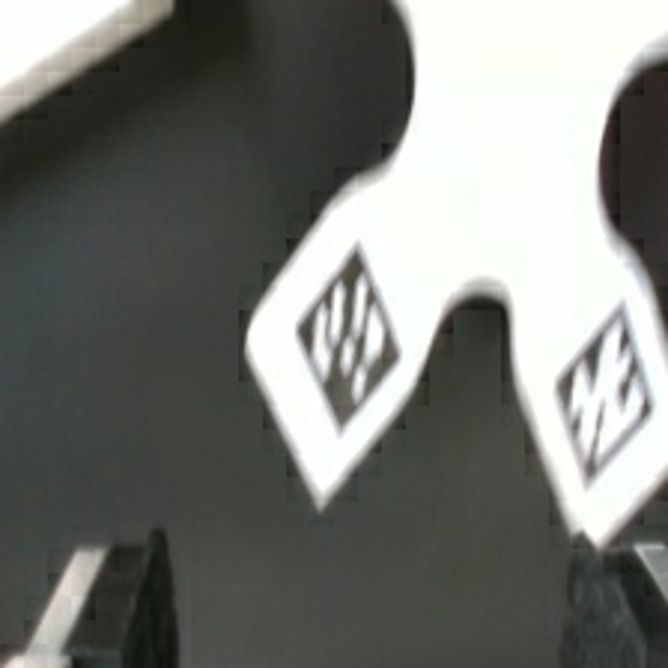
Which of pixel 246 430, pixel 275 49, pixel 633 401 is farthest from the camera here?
pixel 246 430

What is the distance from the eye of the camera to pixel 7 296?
150mm

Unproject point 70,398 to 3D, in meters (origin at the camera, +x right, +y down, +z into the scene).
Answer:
(-0.089, 0.013, 0.157)

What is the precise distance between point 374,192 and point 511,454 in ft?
0.284

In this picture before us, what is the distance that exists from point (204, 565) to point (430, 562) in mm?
81

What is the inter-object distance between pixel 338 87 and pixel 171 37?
0.049m

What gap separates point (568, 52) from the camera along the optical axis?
10.4 cm

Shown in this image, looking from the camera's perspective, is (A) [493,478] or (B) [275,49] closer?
(B) [275,49]

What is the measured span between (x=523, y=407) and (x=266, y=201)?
94 mm

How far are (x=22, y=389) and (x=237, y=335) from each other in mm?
72

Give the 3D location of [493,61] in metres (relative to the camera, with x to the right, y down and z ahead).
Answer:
(0.034, -0.033, 0.104)

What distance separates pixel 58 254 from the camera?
5.84 inches

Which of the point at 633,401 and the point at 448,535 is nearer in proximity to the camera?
the point at 633,401

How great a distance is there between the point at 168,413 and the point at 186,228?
0.037 meters

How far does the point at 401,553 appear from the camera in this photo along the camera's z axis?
0.170 m

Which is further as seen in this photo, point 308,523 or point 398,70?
point 308,523

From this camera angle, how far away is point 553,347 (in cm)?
11.5

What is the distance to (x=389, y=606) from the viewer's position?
0.570 ft

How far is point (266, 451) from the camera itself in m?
0.162

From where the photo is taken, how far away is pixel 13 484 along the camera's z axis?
0.161 meters

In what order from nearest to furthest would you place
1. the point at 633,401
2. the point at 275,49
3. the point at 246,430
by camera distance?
1. the point at 633,401
2. the point at 275,49
3. the point at 246,430

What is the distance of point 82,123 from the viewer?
0.142 meters

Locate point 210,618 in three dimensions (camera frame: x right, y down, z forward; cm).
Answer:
(-4.7, 6.0, 17.3)
